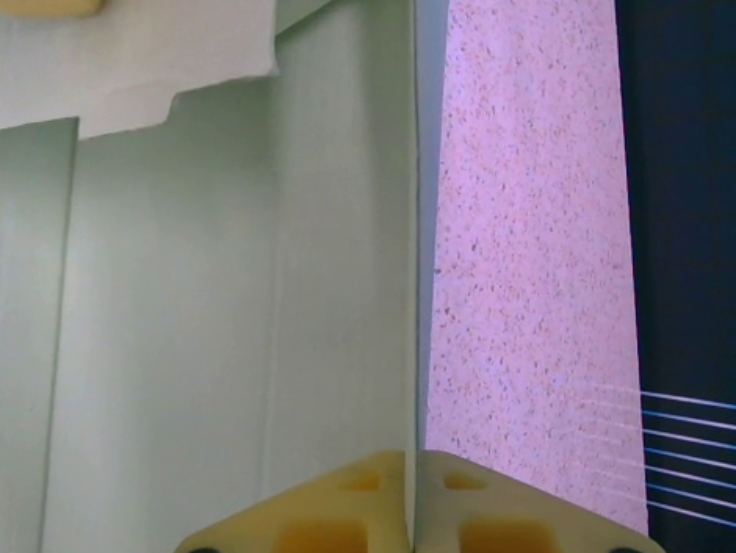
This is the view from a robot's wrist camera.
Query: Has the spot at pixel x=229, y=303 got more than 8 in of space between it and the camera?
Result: Nope
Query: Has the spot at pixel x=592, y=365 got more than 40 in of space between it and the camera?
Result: Nope
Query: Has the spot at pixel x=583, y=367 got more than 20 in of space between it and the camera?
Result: Nope
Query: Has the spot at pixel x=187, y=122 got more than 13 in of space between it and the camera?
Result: Nope
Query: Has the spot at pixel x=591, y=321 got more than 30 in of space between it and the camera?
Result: Nope
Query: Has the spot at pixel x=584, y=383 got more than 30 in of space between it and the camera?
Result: Nope
